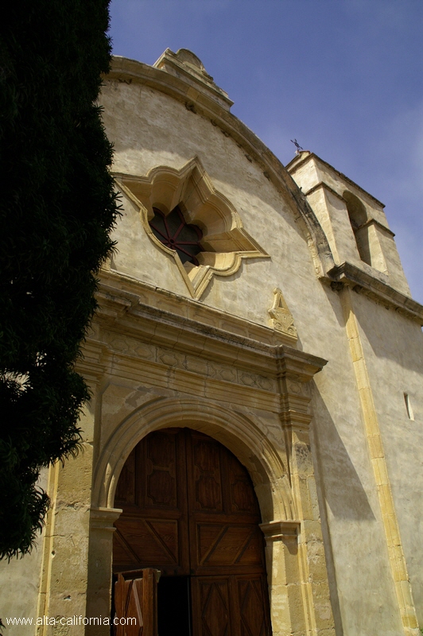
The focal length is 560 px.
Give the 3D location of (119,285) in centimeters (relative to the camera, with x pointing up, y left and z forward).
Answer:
(33, 95, 578)

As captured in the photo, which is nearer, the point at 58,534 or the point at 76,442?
the point at 76,442

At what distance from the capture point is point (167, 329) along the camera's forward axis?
227 inches

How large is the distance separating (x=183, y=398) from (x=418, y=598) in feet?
12.2

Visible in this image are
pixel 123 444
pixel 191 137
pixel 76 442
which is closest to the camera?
pixel 76 442

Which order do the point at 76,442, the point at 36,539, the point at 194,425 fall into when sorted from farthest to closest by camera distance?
the point at 194,425 → the point at 36,539 → the point at 76,442

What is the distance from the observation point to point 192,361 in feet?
19.7

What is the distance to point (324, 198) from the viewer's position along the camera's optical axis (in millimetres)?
9711

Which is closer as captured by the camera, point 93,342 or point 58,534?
point 58,534

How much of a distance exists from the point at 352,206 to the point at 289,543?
699cm

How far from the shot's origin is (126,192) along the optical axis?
260 inches

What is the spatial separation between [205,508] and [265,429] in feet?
3.57

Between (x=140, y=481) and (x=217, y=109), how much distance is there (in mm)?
5933

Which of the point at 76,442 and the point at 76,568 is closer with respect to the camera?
the point at 76,442

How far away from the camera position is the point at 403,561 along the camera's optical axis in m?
6.54

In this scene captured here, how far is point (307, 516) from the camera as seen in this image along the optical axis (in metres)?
5.93

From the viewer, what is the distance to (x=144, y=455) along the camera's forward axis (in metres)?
5.59

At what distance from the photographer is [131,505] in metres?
5.26

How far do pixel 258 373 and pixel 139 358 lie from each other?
166cm

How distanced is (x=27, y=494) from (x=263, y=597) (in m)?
4.02

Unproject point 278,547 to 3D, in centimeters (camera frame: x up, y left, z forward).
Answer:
(-238, -70, 579)

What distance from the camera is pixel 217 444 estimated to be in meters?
6.27

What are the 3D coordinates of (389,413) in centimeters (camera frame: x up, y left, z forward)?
(-132, -246, 772)
